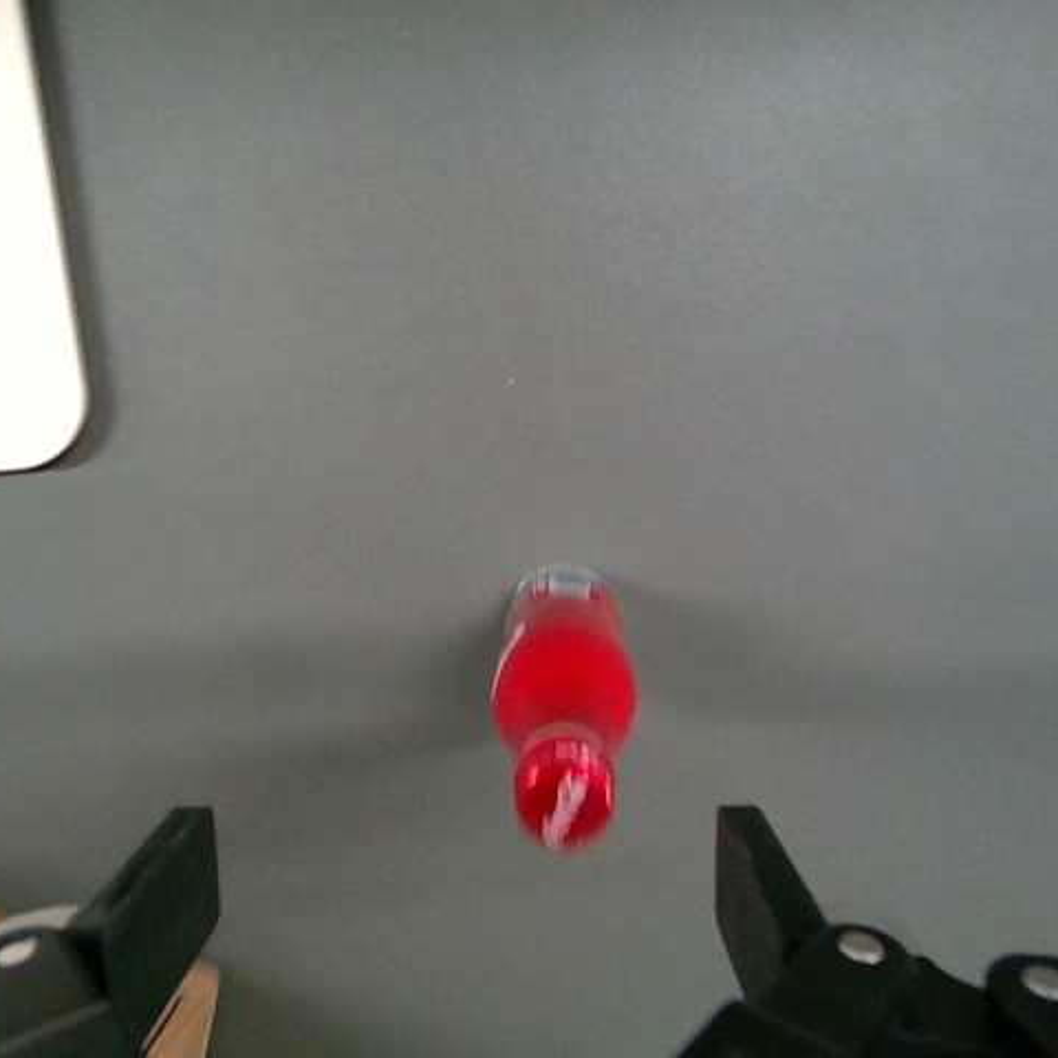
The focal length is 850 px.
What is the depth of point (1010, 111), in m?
0.368
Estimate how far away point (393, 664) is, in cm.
41.4
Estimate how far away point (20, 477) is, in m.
0.402
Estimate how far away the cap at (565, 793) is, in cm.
22.4
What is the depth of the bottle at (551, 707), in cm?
27.7
